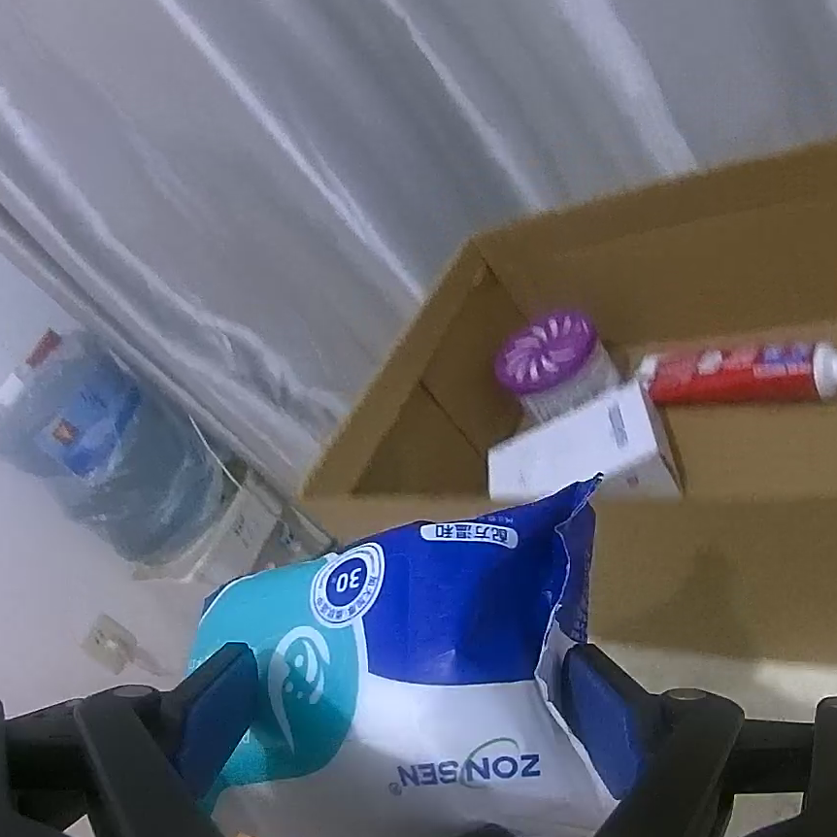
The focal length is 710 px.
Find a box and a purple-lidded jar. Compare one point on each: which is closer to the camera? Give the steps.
Box: at (617, 438), depth ≈ 34.7 cm
Purple-lidded jar: at (557, 363), depth ≈ 40.1 cm
Compare the depths: 34.7 < 40.1
Answer: box
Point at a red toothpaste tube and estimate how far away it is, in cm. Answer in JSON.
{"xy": [752, 372], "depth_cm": 34.1}
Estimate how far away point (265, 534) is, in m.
1.19
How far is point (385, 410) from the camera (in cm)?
39.4
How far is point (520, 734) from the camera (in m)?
0.10
